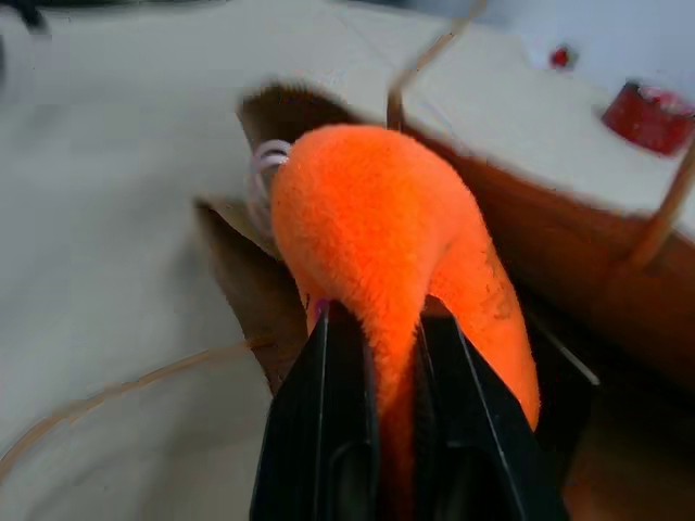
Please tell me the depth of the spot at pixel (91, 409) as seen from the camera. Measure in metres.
0.156m
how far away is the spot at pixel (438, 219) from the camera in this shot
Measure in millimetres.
90mm
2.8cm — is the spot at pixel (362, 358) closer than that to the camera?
No
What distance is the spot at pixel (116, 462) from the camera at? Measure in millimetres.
147mm
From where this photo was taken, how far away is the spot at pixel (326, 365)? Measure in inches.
2.5in
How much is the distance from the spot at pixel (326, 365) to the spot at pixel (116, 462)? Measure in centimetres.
12.5cm
